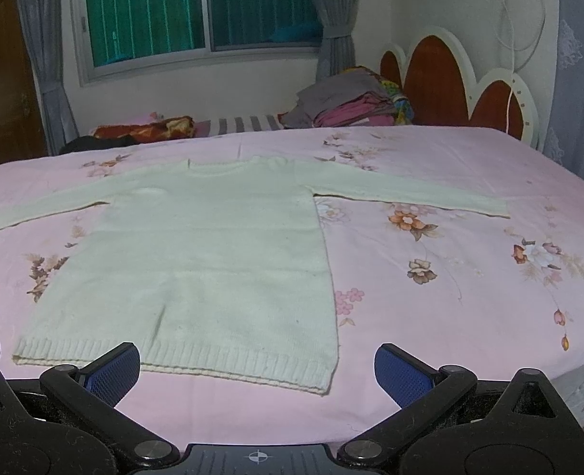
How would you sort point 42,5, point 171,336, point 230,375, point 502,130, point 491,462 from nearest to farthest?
point 491,462, point 230,375, point 171,336, point 502,130, point 42,5

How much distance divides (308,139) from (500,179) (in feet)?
1.552

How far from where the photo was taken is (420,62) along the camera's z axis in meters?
1.627

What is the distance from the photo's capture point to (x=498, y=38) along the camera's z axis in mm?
1097

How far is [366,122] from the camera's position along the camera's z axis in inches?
64.36

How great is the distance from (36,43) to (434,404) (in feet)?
8.141

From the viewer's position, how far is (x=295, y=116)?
6.568ft

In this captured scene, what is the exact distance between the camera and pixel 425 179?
0.672 m

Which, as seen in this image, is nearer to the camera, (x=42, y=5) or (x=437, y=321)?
(x=437, y=321)

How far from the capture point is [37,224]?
0.529 meters

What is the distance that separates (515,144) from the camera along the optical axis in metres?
0.909

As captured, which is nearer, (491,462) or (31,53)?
(491,462)

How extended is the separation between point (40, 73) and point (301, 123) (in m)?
1.668

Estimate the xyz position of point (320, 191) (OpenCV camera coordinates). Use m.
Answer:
(0.050, -0.081, 0.617)

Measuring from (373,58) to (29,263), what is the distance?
2285mm

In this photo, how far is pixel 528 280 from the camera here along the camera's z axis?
0.406m

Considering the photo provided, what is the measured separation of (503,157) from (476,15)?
894mm

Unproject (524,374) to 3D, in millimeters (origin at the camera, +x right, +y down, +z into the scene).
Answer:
(65, 36, 77)

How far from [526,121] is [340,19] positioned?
1.419 m

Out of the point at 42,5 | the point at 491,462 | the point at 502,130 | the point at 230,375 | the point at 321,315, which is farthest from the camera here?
the point at 42,5

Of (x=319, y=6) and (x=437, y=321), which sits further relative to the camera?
(x=319, y=6)

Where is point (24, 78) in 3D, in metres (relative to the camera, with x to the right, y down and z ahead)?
(-1.748, -1.119, 1.711)

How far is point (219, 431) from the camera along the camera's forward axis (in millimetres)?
246
